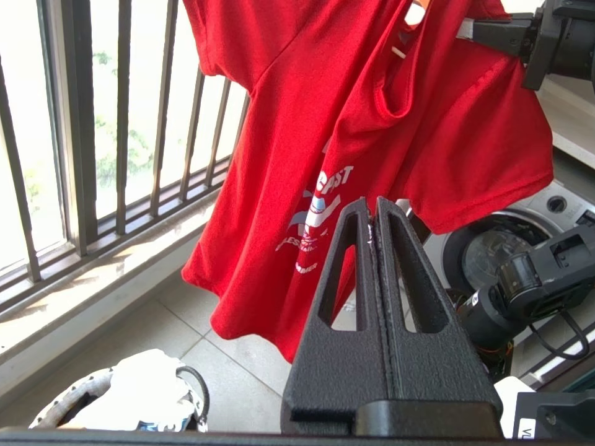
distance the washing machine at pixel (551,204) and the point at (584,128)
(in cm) 31.1 cm.
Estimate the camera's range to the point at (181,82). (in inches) 44.8 in.
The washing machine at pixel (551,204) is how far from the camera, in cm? 128.4 cm.
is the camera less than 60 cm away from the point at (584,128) No.
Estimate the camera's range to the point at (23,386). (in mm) 1169 mm.
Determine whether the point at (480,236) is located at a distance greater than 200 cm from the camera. No.
